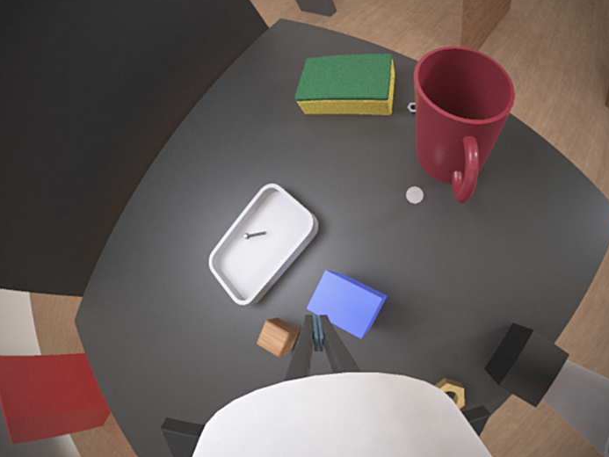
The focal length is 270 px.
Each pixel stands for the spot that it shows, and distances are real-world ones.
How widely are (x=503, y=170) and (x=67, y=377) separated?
2693 mm

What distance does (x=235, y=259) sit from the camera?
319 millimetres

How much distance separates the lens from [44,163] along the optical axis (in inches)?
12.86

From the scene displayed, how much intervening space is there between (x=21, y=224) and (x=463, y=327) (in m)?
0.756

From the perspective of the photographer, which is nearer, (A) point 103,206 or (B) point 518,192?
(B) point 518,192

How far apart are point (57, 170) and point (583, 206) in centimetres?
80.6

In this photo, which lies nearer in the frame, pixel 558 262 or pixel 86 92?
pixel 558 262

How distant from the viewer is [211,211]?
0.353 metres

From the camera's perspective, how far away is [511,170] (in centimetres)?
22.3

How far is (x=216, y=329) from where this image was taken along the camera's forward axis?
0.313 m

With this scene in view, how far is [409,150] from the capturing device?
270 millimetres

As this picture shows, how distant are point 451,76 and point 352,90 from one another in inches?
4.48

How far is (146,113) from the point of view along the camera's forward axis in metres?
0.444

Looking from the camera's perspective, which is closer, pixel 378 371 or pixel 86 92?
pixel 378 371

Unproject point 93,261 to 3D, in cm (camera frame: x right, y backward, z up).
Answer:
(-54.7, -54.7, -8.4)

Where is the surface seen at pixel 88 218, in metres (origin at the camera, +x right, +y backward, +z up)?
(-0.490, -0.475, 0.025)

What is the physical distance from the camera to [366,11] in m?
1.412
